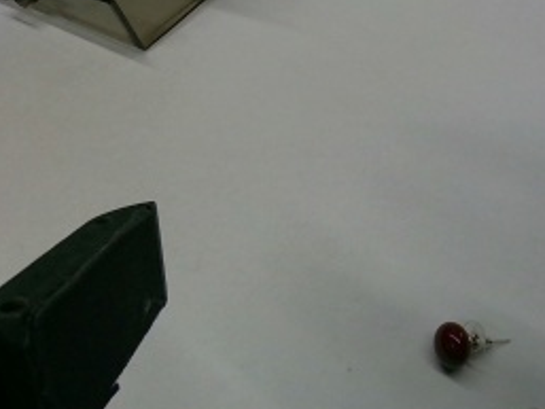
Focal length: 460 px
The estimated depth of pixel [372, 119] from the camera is 7.2 in.
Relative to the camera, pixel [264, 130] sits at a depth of 7.6 in.
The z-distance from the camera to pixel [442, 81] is 7.3 in.
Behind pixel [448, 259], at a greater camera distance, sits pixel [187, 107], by 3.1 in.
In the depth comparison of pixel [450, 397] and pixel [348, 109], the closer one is pixel [450, 397].
